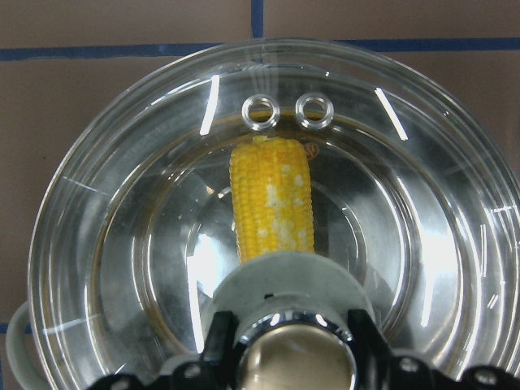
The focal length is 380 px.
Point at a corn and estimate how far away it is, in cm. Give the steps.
Location: (268, 166)
Opposite edges: (232, 201), (310, 193)
Size in pixels = sqrt((310 - 232)^2 + (201 - 193)^2) = 78 px
Actual size: about 4.9 cm
Depth = focal length * actual size / size in pixels = 380 * 4.9 / 78 = 23.9 cm
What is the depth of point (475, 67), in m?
0.31
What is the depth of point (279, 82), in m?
0.20
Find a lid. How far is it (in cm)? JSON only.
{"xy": [414, 195], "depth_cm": 23.6}
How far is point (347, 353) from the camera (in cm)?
13.0
